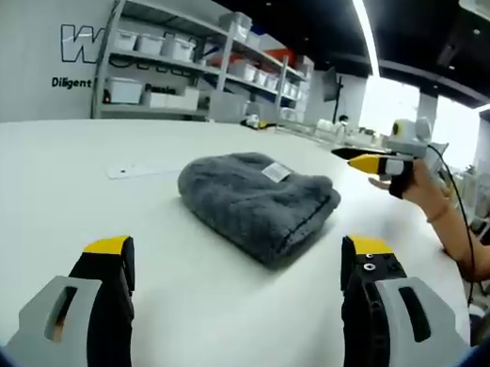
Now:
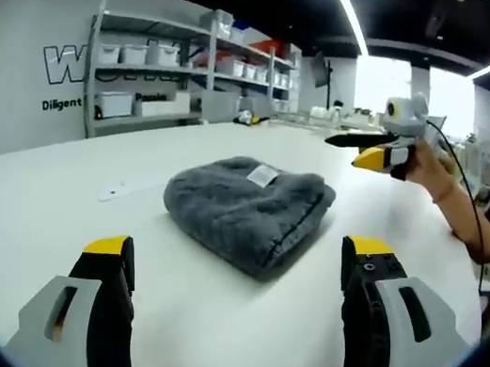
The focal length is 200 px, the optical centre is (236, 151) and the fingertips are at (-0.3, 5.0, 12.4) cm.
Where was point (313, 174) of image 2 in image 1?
[323, 176]
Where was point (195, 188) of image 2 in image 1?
[211, 175]
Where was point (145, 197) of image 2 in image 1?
[156, 181]
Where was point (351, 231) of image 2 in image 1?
[351, 234]
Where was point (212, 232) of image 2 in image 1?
[228, 217]
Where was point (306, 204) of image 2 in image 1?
[315, 202]
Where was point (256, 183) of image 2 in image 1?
[270, 178]
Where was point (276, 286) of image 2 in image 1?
[285, 276]
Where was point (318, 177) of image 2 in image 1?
[327, 179]
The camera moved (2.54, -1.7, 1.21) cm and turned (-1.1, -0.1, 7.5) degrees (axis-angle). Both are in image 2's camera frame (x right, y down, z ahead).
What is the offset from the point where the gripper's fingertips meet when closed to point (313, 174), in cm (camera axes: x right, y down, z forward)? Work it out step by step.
Match in image 1: (323, 176)
Lens distortion: too large to triangulate
Depth by eye ≈ 26.1 cm
Right of the camera ≈ 10.7 cm
Down from the camera ≈ 3.1 cm
Offset = (right, down, depth) - fingertips = (10.7, 3.1, 26.1) - (-0.3, 5.0, 12.4) = (11.0, -1.9, 13.7) cm
If I closed now, would that point be between the fingertips? no
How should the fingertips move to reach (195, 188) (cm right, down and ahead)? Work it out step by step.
Match in image 1: (211, 175)
Lens distortion: too large to triangulate
Depth by eye ≈ 24.5 cm
Right of the camera ≈ -5.2 cm
Down from the camera ≈ 4.7 cm
Offset = (right, down, depth) - fingertips = (-5.2, 4.7, 24.5) - (-0.3, 5.0, 12.4) = (-4.9, -0.3, 12.1) cm
If I closed now, would that point be between the fingertips? no
